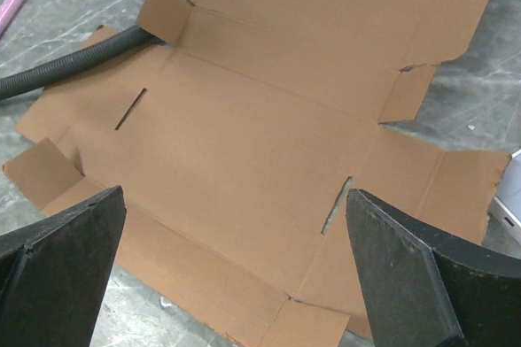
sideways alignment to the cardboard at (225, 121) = left 2.1 cm
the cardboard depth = 40.9 cm
